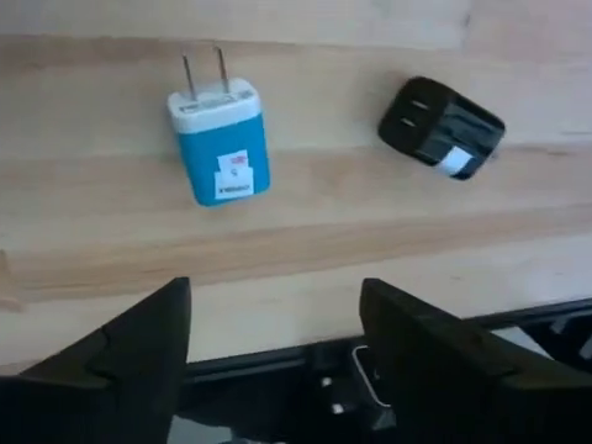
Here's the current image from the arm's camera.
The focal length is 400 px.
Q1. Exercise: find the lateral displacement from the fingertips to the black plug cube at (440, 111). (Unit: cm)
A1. right: 7.1 cm

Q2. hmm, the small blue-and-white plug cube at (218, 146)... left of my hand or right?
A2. left

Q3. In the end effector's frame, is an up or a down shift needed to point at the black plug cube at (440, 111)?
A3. up

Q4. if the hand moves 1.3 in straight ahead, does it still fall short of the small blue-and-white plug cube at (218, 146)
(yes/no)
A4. yes

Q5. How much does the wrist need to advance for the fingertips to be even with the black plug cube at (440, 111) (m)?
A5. 0.072 m

